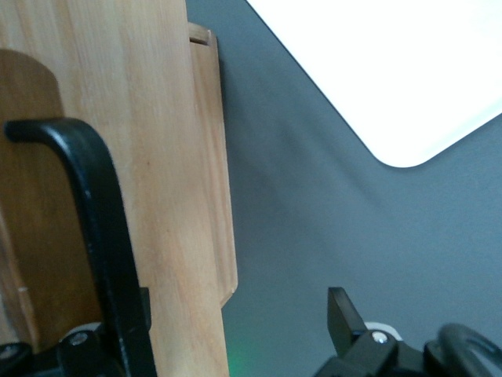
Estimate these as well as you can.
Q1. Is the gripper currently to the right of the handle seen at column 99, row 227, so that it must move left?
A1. yes

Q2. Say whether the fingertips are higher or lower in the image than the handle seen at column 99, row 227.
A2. lower

